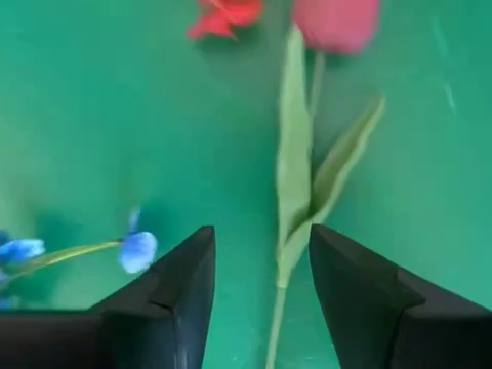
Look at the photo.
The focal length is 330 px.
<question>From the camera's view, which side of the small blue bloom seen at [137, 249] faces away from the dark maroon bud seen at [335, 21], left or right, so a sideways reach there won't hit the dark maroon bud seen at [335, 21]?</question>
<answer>left</answer>
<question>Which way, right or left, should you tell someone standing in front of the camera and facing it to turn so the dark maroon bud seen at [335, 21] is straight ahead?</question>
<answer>left</answer>
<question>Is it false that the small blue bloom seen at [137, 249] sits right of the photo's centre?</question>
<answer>yes</answer>
